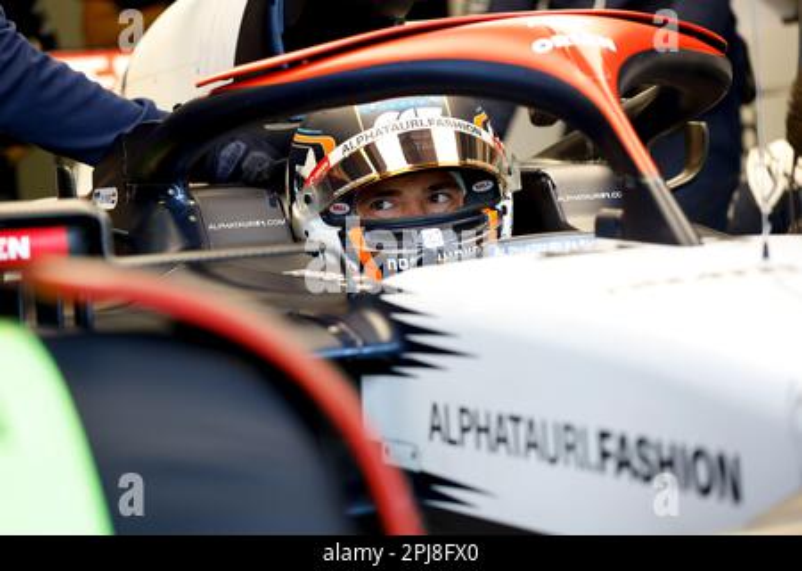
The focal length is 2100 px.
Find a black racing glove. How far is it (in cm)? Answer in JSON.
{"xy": [246, 157], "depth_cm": 278.5}
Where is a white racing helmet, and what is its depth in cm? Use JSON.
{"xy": [400, 184], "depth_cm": 251.8}
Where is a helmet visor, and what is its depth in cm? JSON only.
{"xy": [400, 159], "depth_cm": 243.5}
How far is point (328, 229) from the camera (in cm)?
247.6
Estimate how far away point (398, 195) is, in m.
2.524
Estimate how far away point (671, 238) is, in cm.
209.2
